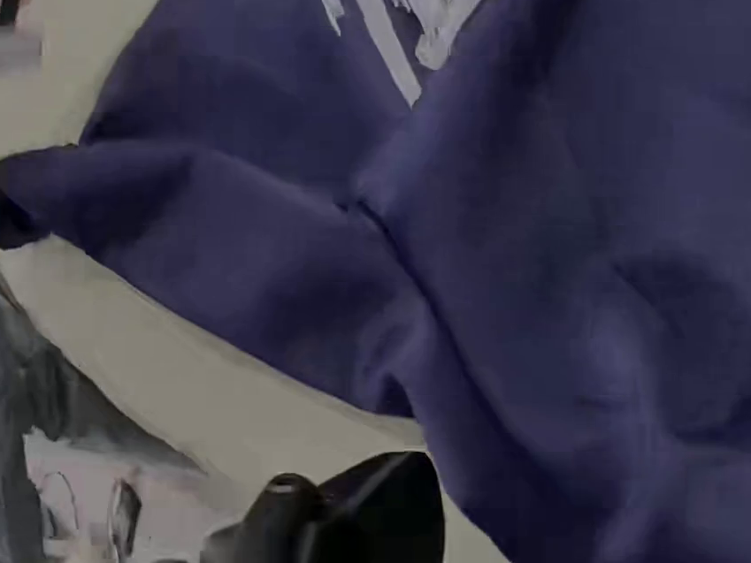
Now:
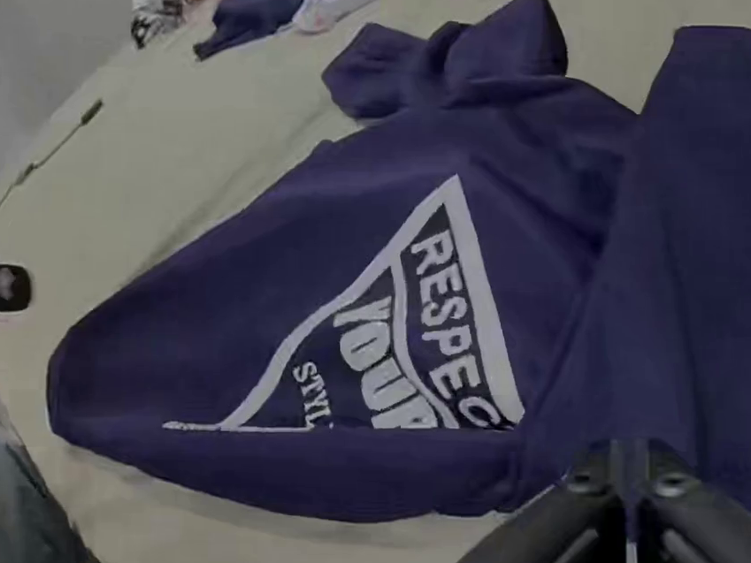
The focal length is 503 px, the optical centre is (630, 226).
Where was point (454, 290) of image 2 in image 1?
moved
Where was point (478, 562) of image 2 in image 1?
on the gripper
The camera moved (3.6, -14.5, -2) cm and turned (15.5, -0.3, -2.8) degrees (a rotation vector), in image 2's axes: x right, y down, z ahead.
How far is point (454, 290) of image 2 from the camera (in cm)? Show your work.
Match in image 1: it moved, so can't triangulate
Estimated depth ≈ 28.9 cm
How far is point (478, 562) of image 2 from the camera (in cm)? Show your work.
Match in image 1: it moves with the camera, so can't triangulate
Estimated depth ≈ 6.4 cm
